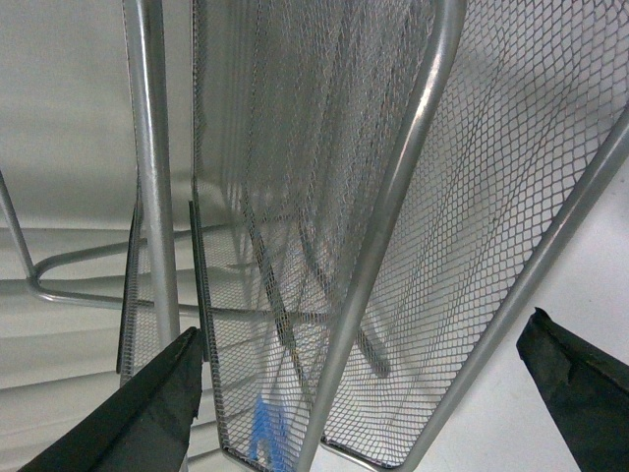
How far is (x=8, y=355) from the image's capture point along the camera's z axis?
480 mm

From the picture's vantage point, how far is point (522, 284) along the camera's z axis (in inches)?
5.00

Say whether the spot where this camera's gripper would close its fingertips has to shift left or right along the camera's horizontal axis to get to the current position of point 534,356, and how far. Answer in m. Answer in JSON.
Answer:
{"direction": "right", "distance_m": 0.047}

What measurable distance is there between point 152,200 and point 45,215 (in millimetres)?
371

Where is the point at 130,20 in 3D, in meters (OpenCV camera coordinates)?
(-0.043, -0.052, 0.091)

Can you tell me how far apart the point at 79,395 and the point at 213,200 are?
0.375 m

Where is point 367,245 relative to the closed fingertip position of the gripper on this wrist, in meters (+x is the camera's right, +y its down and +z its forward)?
(0.007, -0.021, 0.013)

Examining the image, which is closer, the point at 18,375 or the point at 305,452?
the point at 305,452

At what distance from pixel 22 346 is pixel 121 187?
25.3 centimetres

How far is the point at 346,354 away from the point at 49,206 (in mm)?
392

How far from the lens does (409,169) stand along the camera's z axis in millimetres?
103

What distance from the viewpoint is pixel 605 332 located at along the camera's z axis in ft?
0.480

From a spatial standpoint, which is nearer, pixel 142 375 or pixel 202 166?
pixel 142 375

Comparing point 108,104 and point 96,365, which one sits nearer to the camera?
point 108,104

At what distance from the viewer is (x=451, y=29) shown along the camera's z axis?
3.48 inches

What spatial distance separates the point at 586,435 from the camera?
0.266 feet

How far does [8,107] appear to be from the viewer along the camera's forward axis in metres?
0.342

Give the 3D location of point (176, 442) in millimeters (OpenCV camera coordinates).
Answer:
(-30, 44, 84)

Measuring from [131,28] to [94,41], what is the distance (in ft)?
1.021

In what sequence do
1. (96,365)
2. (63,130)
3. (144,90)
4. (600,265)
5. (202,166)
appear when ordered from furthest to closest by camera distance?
(96,365)
(202,166)
(63,130)
(600,265)
(144,90)

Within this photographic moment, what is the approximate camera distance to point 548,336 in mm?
90

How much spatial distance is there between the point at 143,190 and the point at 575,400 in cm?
11.6

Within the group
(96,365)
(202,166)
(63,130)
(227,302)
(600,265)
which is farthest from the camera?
(96,365)

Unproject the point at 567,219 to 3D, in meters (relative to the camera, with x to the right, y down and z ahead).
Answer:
(0.074, -0.006, 0.113)

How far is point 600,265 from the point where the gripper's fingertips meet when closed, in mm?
110

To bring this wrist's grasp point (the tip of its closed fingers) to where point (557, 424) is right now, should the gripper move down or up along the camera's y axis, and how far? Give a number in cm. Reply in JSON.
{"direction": "down", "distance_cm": 2.0}

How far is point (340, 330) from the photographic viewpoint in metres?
0.129
